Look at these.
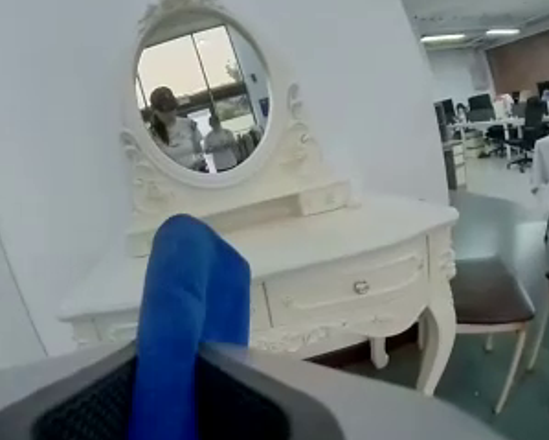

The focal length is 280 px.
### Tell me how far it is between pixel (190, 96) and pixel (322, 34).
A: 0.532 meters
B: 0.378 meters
A: 0.532 meters

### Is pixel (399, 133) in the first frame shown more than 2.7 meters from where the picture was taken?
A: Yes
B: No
B: No

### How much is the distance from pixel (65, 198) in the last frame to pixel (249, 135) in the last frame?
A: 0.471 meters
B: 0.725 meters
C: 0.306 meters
B: 0.725 meters

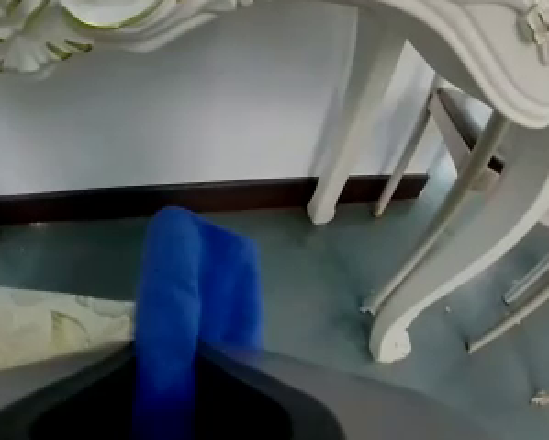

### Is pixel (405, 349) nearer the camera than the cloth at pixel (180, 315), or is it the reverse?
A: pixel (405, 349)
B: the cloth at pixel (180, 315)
B: the cloth at pixel (180, 315)

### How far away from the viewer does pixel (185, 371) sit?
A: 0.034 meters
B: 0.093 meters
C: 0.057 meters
B: 0.093 meters

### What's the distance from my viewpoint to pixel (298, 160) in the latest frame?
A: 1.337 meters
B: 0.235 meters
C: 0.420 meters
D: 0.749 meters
D: 0.749 meters

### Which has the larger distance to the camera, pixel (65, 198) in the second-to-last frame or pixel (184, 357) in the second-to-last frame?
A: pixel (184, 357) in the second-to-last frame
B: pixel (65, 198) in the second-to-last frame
B: pixel (65, 198) in the second-to-last frame

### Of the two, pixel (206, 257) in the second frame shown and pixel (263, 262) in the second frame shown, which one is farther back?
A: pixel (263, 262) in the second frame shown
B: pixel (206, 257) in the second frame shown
A: pixel (263, 262) in the second frame shown

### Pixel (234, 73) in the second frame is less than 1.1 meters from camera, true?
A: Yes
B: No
A: Yes

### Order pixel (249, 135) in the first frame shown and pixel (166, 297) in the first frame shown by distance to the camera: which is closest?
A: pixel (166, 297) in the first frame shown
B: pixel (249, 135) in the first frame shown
A: pixel (166, 297) in the first frame shown

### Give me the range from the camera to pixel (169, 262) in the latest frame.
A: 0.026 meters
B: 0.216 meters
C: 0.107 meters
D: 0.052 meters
C: 0.107 meters

